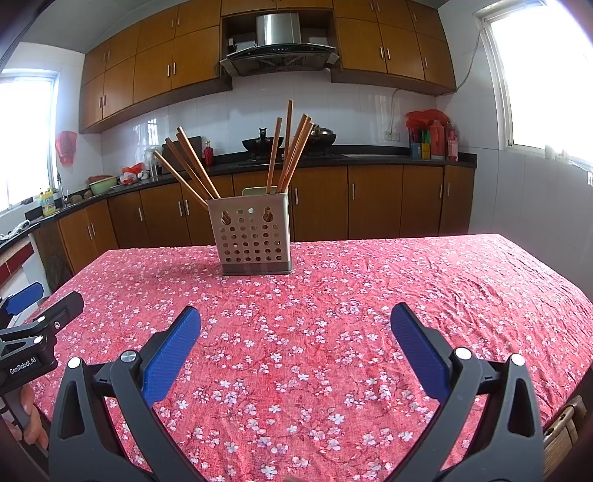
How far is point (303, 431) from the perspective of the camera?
0.146m

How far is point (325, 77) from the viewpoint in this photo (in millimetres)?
1670

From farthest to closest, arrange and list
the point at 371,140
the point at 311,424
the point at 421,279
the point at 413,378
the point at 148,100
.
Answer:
1. the point at 371,140
2. the point at 148,100
3. the point at 421,279
4. the point at 413,378
5. the point at 311,424

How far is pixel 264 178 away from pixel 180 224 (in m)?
0.704

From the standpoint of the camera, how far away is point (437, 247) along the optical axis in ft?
1.527

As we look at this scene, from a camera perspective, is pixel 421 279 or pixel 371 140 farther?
pixel 371 140

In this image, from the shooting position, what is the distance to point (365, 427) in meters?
0.143

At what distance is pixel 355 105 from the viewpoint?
1.770 metres

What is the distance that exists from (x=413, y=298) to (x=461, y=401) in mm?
300

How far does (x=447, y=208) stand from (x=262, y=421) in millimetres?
1927

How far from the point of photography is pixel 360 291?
34.0cm

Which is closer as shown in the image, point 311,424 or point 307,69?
point 311,424

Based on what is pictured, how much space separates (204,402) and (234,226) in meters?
0.269

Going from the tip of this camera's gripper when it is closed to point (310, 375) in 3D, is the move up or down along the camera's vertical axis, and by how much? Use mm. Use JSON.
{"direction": "down", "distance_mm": 101}

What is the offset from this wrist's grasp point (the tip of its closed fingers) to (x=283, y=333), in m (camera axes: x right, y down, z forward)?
(-0.017, 0.077, 0.139)

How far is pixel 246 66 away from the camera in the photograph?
140.4cm

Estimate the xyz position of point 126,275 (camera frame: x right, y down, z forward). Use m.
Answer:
(-0.380, 0.078, 0.408)

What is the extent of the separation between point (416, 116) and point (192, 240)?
2.207m

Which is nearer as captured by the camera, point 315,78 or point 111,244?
point 111,244

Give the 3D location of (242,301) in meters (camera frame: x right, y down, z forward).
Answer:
(-0.080, 0.091, 0.331)

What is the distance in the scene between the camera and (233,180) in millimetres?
1431

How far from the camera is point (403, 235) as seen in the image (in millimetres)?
1637

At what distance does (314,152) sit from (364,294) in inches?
58.80

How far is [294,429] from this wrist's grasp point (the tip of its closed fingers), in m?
0.128

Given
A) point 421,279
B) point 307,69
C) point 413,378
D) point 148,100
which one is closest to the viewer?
point 413,378

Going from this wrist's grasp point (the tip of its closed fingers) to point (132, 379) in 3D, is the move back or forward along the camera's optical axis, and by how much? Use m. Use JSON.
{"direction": "back", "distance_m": 0.078}

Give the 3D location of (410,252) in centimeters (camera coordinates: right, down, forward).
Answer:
(24.6, 2.4, 45.4)
